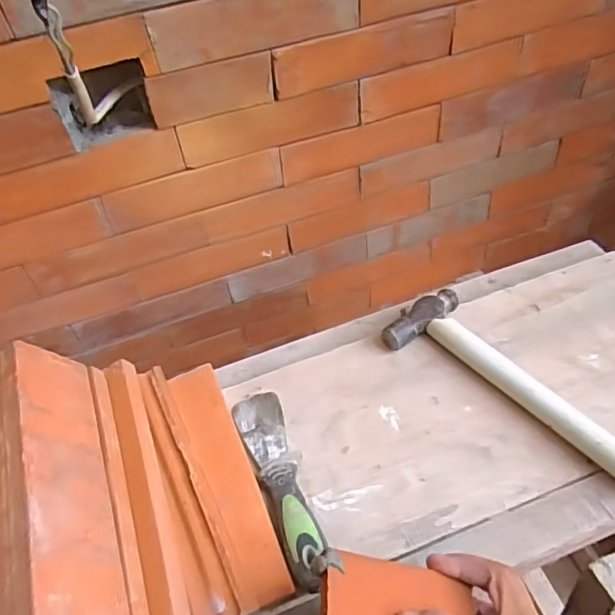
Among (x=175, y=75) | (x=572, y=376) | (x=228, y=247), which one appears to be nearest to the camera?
(x=572, y=376)

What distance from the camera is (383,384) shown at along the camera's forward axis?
0.532m

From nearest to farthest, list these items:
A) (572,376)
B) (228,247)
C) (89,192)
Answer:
1. (572,376)
2. (89,192)
3. (228,247)

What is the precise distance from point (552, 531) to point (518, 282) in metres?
0.271

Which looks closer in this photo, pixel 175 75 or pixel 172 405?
pixel 172 405

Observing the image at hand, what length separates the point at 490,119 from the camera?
2.574 feet

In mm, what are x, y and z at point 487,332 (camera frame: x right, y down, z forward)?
(183, 26, 554)

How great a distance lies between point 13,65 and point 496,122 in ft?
2.033

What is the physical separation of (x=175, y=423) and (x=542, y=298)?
39.8cm

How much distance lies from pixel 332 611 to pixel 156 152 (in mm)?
525

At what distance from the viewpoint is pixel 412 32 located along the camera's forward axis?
0.650 m

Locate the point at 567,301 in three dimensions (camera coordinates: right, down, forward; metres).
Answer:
(0.275, -0.006, 0.578)

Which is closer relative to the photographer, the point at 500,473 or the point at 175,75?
the point at 500,473

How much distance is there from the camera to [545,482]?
463mm

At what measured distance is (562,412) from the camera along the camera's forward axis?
47.2cm

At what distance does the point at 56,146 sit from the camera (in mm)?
605

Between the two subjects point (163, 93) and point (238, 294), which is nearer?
point (163, 93)

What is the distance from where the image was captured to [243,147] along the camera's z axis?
0.687 meters

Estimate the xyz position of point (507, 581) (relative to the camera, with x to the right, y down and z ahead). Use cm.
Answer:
(12.9, 17.6, 35.1)

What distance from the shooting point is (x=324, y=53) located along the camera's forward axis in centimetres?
63.2

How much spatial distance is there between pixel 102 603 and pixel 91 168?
0.478 metres

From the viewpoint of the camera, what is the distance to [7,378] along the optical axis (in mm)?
394
